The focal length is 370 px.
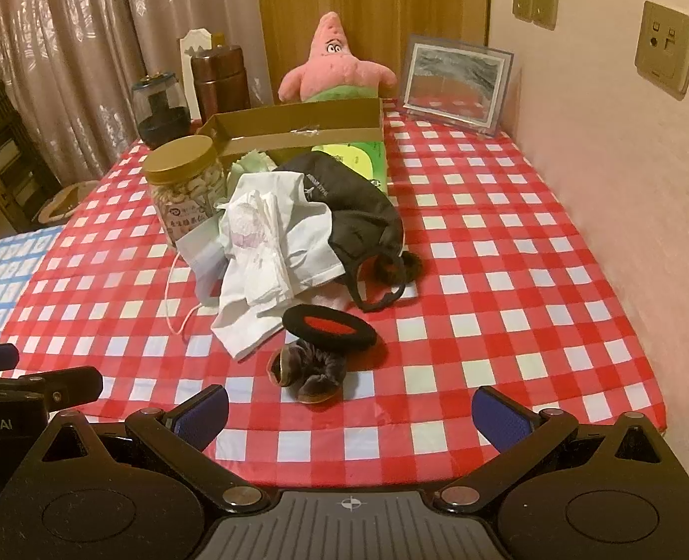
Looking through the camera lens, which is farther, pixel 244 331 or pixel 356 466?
pixel 244 331

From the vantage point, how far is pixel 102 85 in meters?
1.404

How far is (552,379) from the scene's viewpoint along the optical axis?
29.7 centimetres

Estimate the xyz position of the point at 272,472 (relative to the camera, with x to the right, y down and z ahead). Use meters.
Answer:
(-0.058, 0.151, 0.262)

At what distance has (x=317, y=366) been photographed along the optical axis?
1.006 ft

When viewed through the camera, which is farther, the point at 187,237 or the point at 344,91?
the point at 344,91

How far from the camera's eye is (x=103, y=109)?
151.3 centimetres

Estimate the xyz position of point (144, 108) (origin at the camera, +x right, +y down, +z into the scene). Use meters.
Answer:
(-0.434, -0.378, 0.661)

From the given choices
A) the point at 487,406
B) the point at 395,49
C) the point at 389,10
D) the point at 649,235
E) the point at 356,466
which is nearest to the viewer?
the point at 487,406

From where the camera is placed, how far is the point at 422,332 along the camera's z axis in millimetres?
349

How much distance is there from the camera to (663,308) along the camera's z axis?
0.274 meters

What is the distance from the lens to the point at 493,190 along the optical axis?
1.686ft

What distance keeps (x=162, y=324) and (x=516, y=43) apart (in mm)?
749

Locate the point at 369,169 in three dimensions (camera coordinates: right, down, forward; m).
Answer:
(0.028, -0.125, 0.407)

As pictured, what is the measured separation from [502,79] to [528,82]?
50mm

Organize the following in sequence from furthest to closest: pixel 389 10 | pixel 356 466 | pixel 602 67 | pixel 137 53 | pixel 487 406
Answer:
pixel 137 53 > pixel 389 10 > pixel 602 67 > pixel 356 466 > pixel 487 406

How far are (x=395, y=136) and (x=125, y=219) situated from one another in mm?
500

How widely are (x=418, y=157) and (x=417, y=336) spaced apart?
36.3 centimetres

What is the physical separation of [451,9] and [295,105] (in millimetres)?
419

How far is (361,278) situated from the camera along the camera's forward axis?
40.1cm

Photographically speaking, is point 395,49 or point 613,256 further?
point 395,49

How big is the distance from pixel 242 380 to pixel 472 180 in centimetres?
43.3

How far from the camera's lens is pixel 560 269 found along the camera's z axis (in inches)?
15.48
